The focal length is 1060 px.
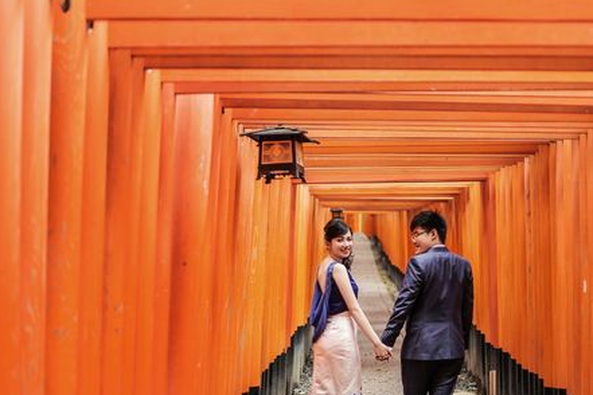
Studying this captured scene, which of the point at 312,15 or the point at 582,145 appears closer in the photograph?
the point at 312,15

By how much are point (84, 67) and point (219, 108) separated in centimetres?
234

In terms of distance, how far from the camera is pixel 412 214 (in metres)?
23.1

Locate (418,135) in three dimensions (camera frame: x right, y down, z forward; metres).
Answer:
(0.93, -0.48, 8.04)

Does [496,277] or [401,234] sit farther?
[401,234]

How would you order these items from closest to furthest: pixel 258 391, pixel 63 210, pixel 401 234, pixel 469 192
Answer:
pixel 63 210
pixel 258 391
pixel 469 192
pixel 401 234

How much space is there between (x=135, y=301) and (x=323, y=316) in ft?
9.95

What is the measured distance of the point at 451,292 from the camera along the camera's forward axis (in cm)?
768

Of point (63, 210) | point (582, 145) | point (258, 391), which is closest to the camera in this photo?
point (63, 210)

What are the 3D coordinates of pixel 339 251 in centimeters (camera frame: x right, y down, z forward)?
(31, 40, 772)

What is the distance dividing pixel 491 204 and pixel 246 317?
16.2 ft

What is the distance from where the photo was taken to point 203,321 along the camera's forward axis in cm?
602

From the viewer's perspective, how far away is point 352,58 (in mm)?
4931

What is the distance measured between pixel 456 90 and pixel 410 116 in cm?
126

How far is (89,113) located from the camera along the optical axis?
4190mm

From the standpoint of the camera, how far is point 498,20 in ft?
13.1

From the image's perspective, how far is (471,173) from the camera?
11.8 m

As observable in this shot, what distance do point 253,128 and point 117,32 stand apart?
3.44 metres

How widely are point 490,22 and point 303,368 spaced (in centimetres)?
1260

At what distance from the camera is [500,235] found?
11.3m

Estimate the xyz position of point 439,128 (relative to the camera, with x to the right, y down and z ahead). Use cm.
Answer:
(105, -51, 776)

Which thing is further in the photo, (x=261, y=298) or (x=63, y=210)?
(x=261, y=298)

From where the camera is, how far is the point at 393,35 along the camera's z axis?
4.43m
